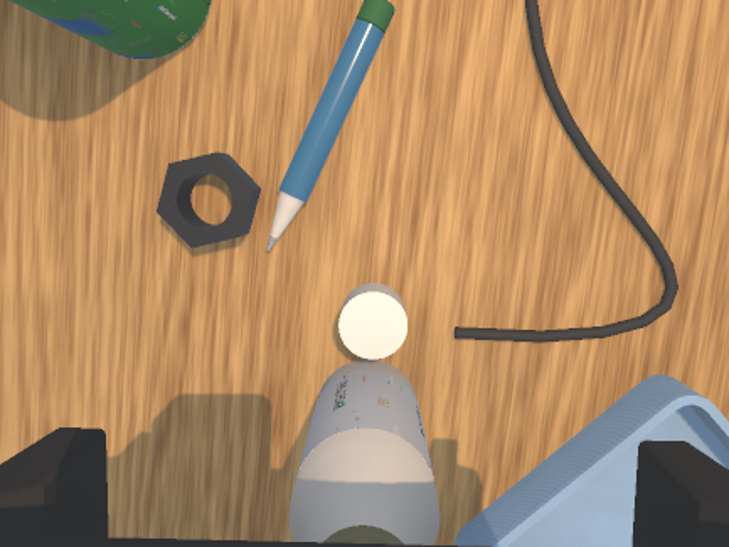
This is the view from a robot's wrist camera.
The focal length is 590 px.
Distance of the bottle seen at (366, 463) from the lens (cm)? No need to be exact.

The depth of the bottle seen at (366, 463) is 19 cm.

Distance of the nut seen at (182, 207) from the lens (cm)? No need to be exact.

The depth of the nut seen at (182, 207) is 27 cm.

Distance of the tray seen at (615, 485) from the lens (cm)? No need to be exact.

The depth of the tray seen at (615, 485) is 30 cm.

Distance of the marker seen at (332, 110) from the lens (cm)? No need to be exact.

The depth of the marker seen at (332, 110) is 26 cm.

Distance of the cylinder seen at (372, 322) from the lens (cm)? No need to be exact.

The depth of the cylinder seen at (372, 322) is 26 cm.

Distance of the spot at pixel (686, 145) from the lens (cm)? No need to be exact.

The depth of the spot at pixel (686, 145) is 27 cm.

